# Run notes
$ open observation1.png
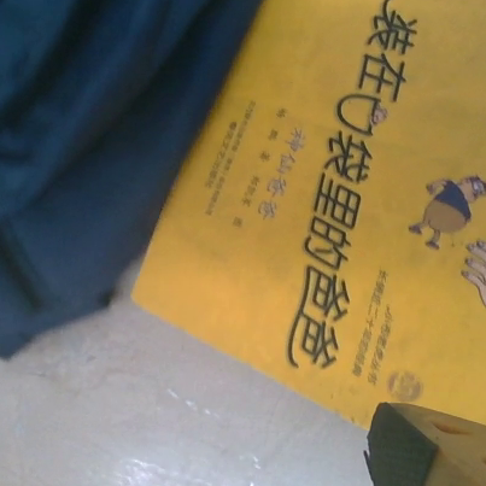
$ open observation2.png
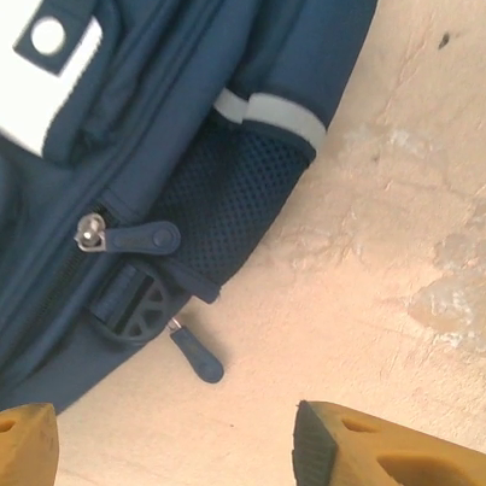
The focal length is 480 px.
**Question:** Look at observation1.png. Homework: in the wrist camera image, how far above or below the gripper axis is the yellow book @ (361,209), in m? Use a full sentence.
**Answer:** Viewed through the wrist-mounted camera, the yellow book @ (361,209) is displaced vertically from the gripper's boresight by 0.014 metres up.

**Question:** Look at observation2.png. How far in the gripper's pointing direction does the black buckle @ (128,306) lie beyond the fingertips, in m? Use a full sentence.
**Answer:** In the gripper's forward direction, the gap from the tips to the black buckle @ (128,306) measures 0.087 metres.

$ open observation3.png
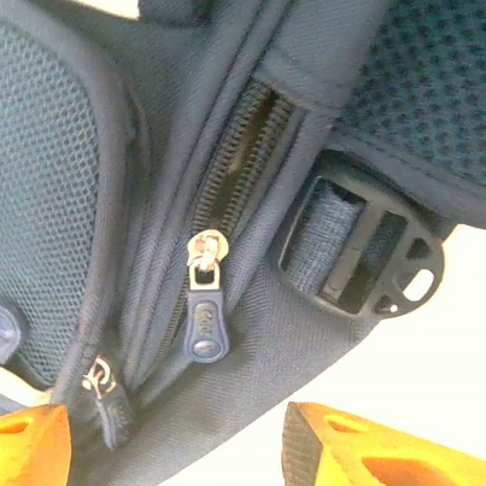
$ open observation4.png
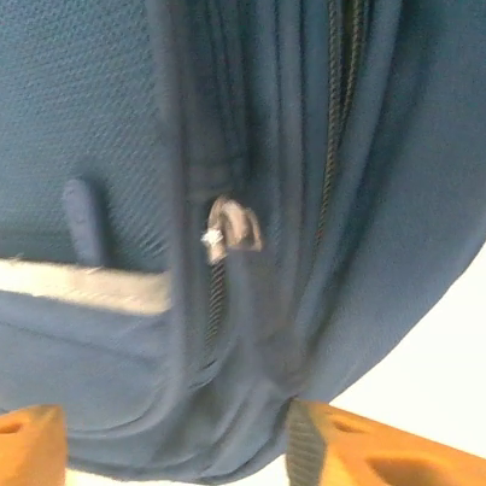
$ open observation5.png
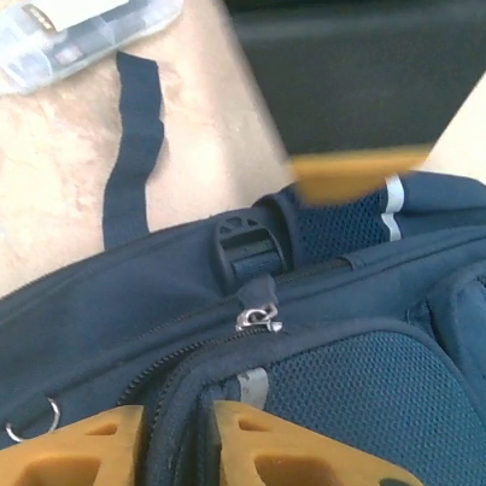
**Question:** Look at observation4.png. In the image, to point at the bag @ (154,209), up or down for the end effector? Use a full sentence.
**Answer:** Pointing the TCP at the bag @ (154,209) means moving it in the image up.

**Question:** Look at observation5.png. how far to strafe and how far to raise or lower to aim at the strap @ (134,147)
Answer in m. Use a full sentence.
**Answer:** For the TCP to aim directly at the strap @ (134,147), the required in-plane correction is 0.025 metres to the left and 0.008 metres up.

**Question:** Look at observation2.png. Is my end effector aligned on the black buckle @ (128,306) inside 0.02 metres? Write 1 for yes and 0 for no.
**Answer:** 0

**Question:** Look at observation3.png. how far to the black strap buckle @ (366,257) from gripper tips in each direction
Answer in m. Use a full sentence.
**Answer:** The gripper-frame move from the fingertips to the black strap buckle @ (366,257) is 0.042 metres to the right, 0.023 metres up and 0.027 metres forward.

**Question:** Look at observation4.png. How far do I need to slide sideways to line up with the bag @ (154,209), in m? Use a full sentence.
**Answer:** The lateral move that lines the hand up with the bag @ (154,209) is 0.005 metres to the left.

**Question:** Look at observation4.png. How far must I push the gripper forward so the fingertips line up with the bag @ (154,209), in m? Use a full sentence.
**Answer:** In the gripper's forward direction, the gap from the tips to the bag @ (154,209) measures 0.019 metres.

